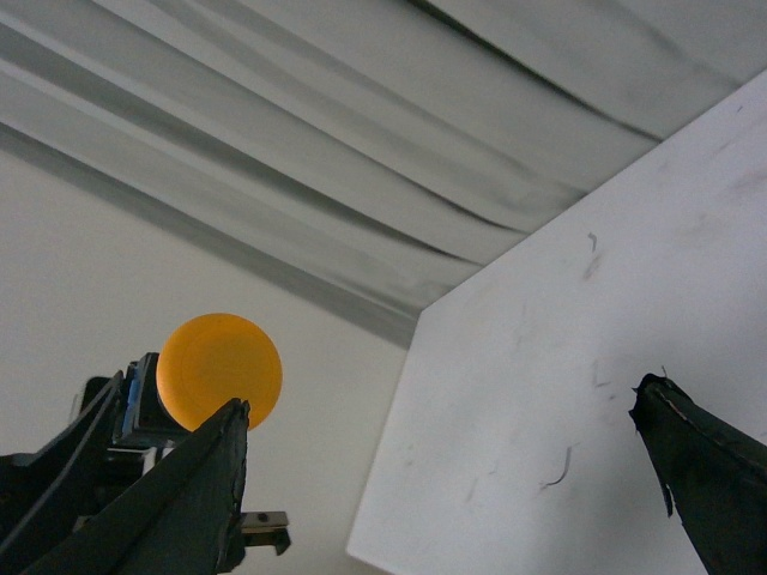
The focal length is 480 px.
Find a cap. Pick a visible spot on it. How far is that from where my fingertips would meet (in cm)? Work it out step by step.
Where the fingertips would meet: at (421, 400), depth ≈ 10.0 cm
Cap: at (218, 371), depth ≈ 14.5 cm
Ahead = object depth − fingertip depth = 14.5 − 10.0 = 4.5 cm
Right of the fingertips ≈ -5.8 cm
Down from the fingertips ≈ 0.1 cm
Distance = √(ahead² + right² + down²) = √(4.5² + (-5.8)² + 0.1²) = 7.3 cm
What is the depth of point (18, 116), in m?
0.717
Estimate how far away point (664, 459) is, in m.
0.091
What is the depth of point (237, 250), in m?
0.893
